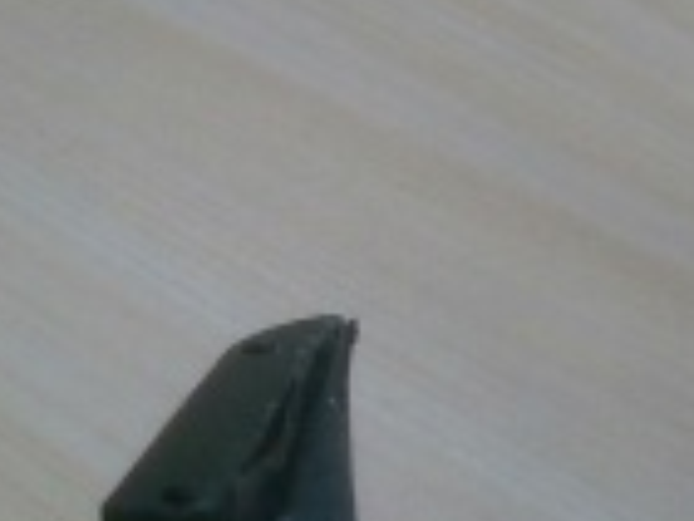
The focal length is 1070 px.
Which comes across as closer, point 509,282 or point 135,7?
point 509,282

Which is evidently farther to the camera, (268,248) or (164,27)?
(164,27)

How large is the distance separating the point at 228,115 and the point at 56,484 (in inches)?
3.19

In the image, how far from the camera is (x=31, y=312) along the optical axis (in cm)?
20.7

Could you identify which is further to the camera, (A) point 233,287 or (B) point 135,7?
(B) point 135,7

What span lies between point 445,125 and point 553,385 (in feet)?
0.20

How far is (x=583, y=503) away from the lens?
0.554ft

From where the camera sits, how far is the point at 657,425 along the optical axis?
0.570 ft

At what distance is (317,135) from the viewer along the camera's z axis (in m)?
0.22

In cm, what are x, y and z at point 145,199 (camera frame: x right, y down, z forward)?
(-3.8, -1.2, 21.7)

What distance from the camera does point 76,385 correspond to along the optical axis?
197 mm

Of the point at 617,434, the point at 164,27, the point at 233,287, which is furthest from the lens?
the point at 164,27

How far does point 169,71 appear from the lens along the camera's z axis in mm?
235

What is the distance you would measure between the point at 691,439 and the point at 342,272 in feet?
0.23

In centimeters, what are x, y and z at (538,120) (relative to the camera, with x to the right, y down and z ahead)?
(3.8, -2.8, 21.1)

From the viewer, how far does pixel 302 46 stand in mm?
232

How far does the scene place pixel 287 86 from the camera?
0.23 m

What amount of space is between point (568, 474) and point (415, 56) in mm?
96

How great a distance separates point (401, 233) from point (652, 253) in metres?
0.05

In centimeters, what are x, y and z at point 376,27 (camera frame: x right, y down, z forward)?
(0.7, -4.9, 23.1)

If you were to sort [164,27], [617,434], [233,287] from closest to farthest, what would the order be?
[617,434] → [233,287] → [164,27]

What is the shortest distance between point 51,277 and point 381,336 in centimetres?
6.4

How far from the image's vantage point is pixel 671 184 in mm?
198
